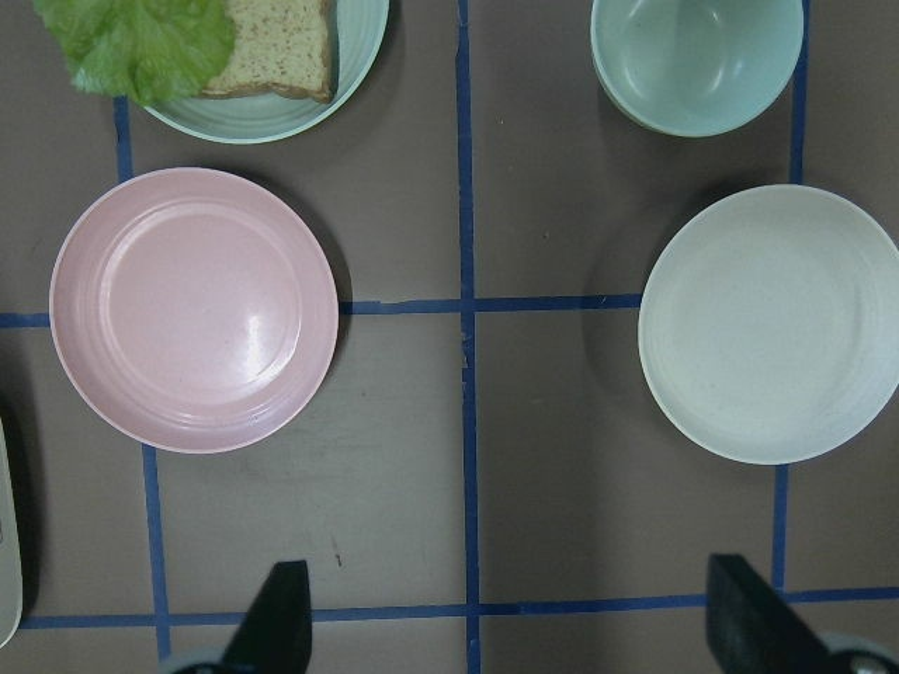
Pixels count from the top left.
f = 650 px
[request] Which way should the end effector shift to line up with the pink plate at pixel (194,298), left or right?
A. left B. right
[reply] A
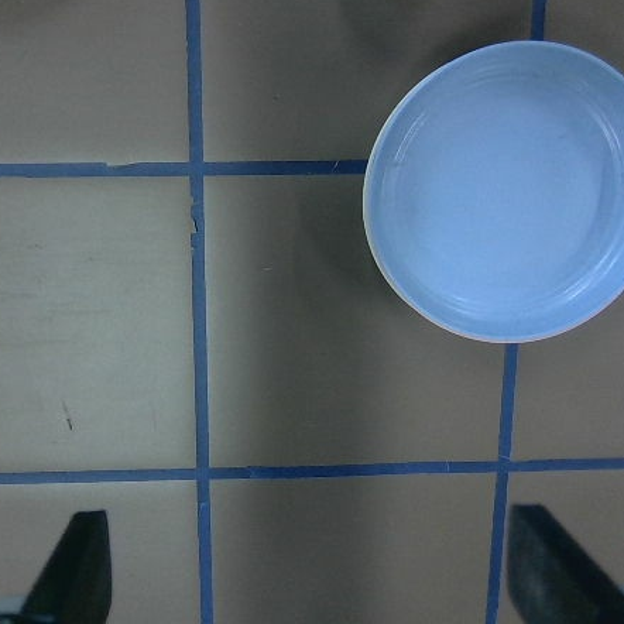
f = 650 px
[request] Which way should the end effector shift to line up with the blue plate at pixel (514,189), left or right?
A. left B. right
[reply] B
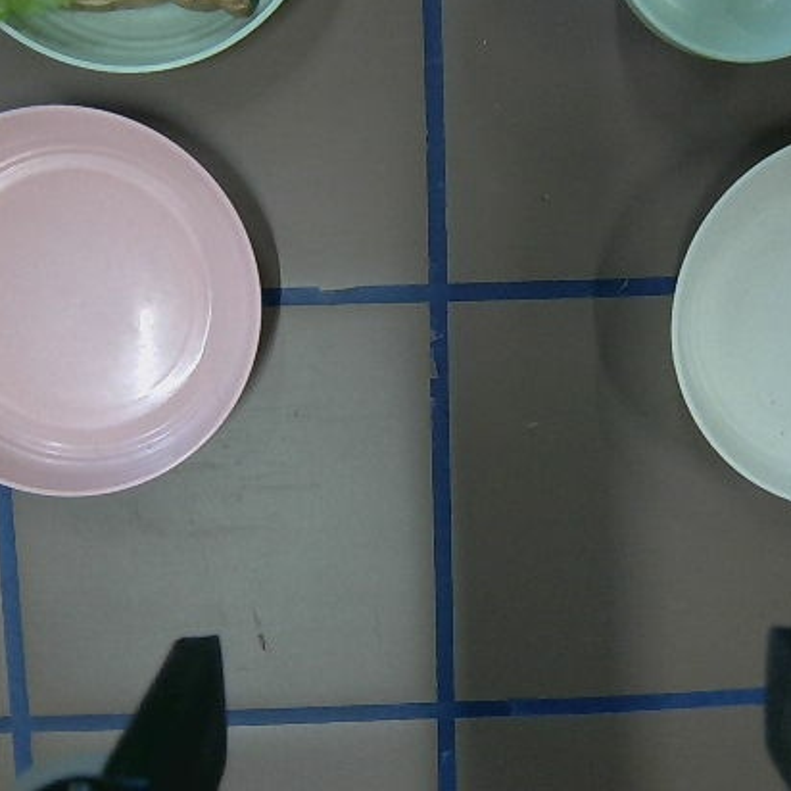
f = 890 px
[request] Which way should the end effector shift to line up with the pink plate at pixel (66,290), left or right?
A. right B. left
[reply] B
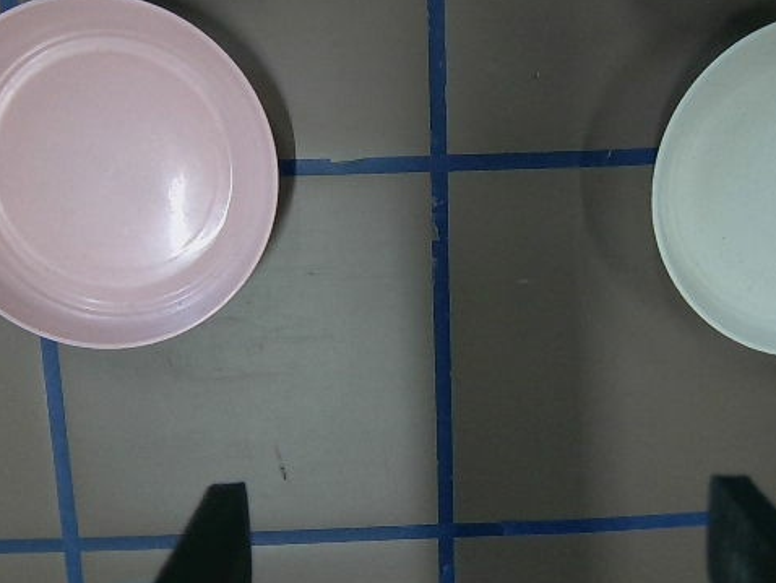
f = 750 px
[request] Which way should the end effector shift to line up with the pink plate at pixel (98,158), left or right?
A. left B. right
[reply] A
